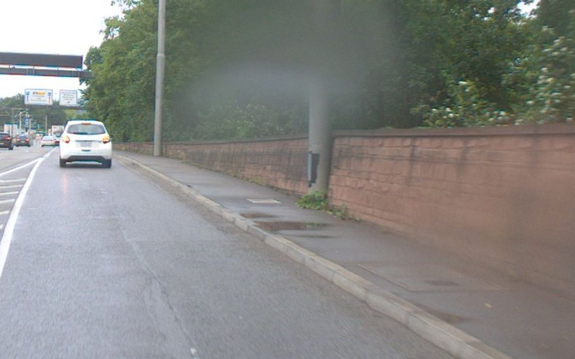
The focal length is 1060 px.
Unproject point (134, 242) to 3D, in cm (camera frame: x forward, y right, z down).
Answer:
(1310, -189, 75)

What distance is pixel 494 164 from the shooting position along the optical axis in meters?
11.1

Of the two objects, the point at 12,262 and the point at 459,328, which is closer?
the point at 459,328

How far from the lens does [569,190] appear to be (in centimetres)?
941

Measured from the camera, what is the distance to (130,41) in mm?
67828

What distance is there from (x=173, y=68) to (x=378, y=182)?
33.5m

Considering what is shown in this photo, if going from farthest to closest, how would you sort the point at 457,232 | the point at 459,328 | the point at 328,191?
the point at 328,191 > the point at 457,232 > the point at 459,328

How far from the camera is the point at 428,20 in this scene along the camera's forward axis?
23.6 m

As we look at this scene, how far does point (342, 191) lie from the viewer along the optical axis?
55.7 ft

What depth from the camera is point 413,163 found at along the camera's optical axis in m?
13.6

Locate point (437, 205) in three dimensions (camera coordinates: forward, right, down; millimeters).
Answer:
(12477, 1707, 277)

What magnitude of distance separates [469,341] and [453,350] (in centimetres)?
15

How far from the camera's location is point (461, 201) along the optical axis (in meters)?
11.9

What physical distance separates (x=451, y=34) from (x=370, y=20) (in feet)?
5.80

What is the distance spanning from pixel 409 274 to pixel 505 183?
4.67 ft

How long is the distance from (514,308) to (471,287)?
1013 mm

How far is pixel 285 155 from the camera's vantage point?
2159 centimetres

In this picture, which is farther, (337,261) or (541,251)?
(337,261)

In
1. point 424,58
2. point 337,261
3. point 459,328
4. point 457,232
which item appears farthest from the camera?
point 424,58

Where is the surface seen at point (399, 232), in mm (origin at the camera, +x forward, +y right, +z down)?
(13891, 1416, 637)

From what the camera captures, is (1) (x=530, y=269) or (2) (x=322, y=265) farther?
(2) (x=322, y=265)

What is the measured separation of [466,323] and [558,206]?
213 cm

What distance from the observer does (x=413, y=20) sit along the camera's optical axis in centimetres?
2361
